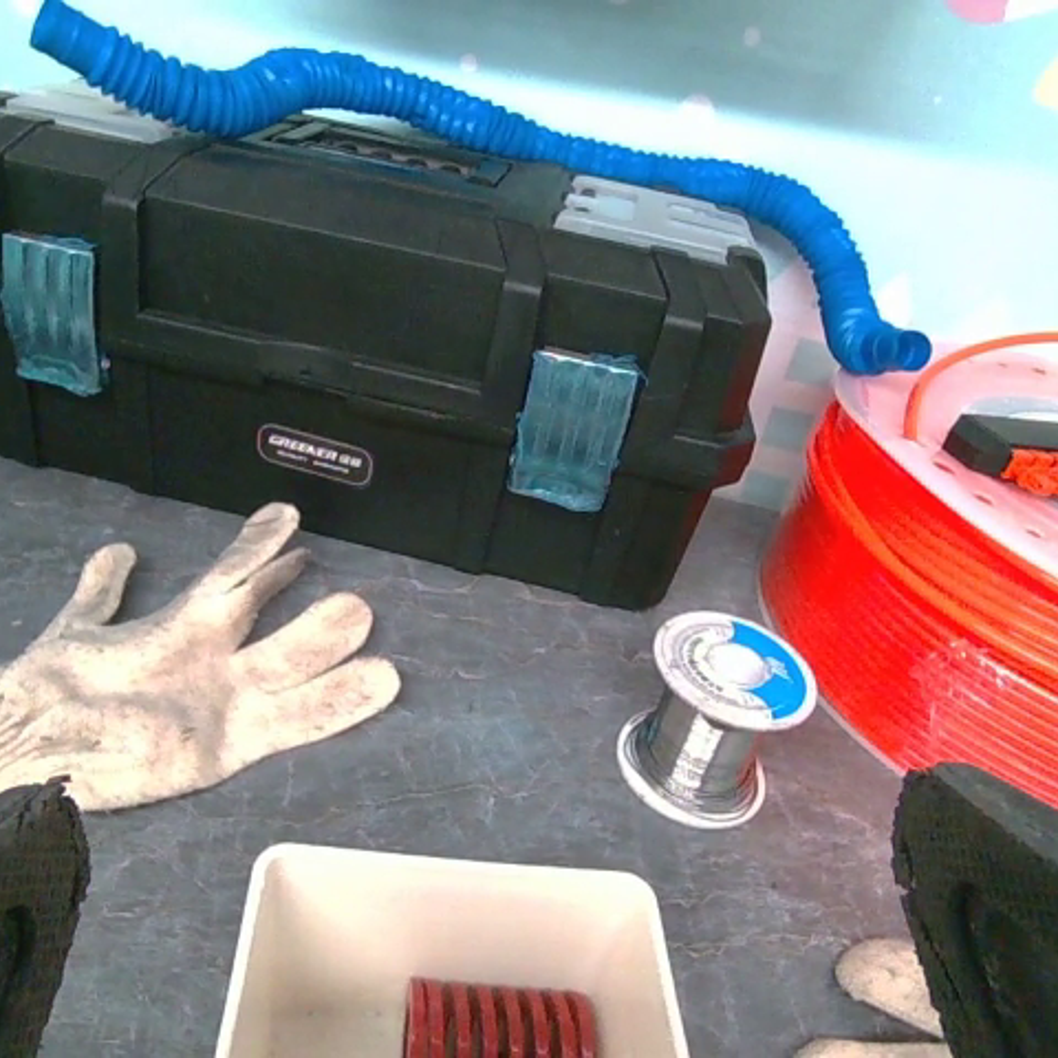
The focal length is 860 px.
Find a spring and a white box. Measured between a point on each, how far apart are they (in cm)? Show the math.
Spring: at (499, 1021), depth ~ 23.6 cm
White box: at (441, 867), depth ~ 22.6 cm
Gap across the image ~ 5.0 cm
Depth gap = 23.6 - 22.6 = 1.0 cm
Straight-line distance = sqrt(gap across the image**2 + depth gap**2) = sqrt(5.0**2 + 1.0**2) = 5.1 cm
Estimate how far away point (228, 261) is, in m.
0.378
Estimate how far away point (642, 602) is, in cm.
44.7
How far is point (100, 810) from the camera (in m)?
0.299
